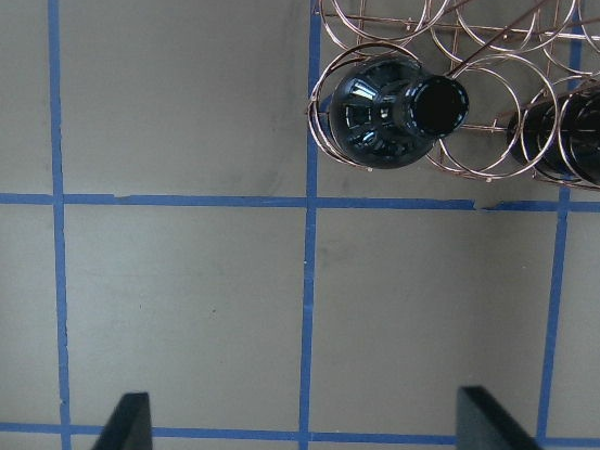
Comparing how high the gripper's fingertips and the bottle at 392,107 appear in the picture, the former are lower.
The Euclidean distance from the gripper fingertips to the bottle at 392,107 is 16 centimeters.
